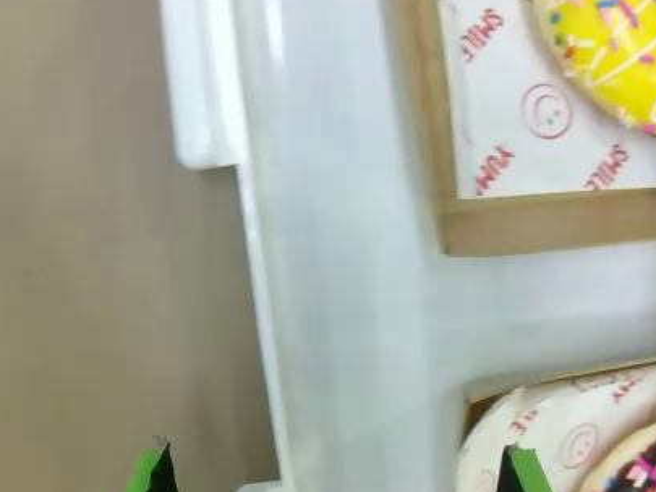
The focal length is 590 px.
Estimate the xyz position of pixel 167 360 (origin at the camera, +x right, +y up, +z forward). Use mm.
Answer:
(-54, -38, 188)

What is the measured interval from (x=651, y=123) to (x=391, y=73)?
80mm

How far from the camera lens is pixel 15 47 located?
173 millimetres

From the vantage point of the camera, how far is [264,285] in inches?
6.51

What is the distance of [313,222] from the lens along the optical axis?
17.6 centimetres

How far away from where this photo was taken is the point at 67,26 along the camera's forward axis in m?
0.17

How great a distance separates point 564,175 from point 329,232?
78mm

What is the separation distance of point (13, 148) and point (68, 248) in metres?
0.04

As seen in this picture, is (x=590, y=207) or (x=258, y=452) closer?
(x=590, y=207)

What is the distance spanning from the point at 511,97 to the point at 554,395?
3.70 inches

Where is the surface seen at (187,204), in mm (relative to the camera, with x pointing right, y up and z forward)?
(-44, 14, 182)

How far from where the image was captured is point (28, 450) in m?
0.19

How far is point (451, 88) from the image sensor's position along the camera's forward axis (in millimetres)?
173

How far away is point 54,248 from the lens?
0.597 feet

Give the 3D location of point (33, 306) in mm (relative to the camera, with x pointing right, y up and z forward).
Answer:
(-102, -19, 184)

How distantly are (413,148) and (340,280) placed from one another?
0.05 m

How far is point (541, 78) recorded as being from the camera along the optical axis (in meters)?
0.17

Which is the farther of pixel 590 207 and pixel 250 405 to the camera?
pixel 250 405

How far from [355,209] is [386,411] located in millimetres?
66

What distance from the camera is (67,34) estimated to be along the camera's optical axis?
173 mm
